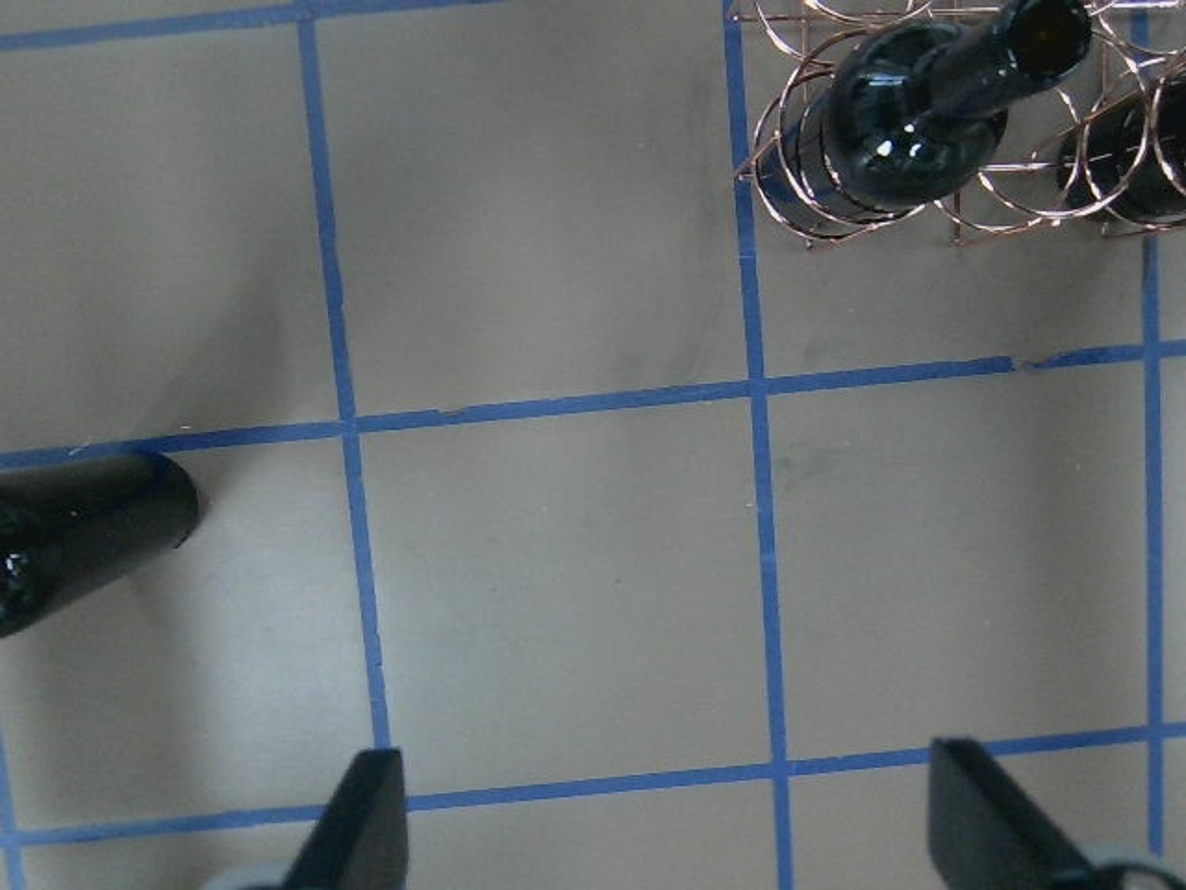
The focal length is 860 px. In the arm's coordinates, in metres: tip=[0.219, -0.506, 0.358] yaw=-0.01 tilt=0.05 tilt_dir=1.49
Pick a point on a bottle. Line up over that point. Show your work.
Bottle: at (908, 121)
Spot straight below the gripper: (617, 516)
Gap right in the image: about 0.107 m
Gap up in the image: about 0.171 m
Image right, in the arm's axes = (cos(yaw), sin(yaw)) = (cos(-0.01), sin(-0.01)) = (1.000, -0.010)
Image up, in the arm's axes = (-sin(yaw), cos(yaw)) = (0.010, 1.000)
Move = gap right * image right + gap up * image up = 0.107 * (1.000, -0.010) + 0.171 * (0.010, 1.000) = (0.109, 0.170) m
Target = tip + move = (0.219, -0.506) + (0.109, 0.170) = (0.328, -0.336) m
Distance to move = sqrt(0.109^2 + 0.170^2) = 0.202 m
Lined up to begin with (within 0.02 m)? 0.202 >= 0.02, so no
